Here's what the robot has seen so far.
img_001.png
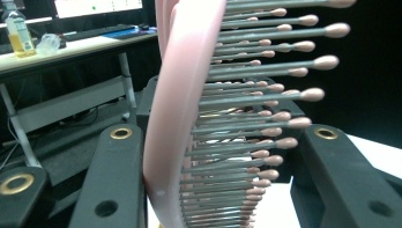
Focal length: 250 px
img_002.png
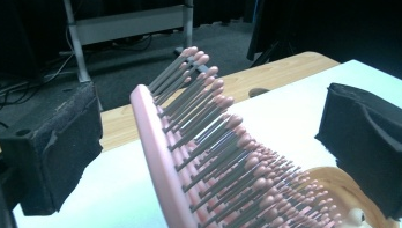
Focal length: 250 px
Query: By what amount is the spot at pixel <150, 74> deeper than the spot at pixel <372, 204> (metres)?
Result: 1.50 meters farther.
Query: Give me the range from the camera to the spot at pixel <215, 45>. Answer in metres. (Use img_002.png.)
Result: That's 2.04 meters.
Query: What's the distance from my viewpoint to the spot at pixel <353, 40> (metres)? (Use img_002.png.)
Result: The spot at pixel <353, 40> sits about 1.13 meters away.
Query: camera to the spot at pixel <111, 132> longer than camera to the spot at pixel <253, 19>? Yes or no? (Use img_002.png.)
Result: no
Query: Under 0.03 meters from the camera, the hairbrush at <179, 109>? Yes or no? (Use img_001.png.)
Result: no
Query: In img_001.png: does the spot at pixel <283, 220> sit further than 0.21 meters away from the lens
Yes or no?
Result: yes
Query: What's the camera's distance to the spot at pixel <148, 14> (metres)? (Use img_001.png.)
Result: I'd say 2.03 meters.
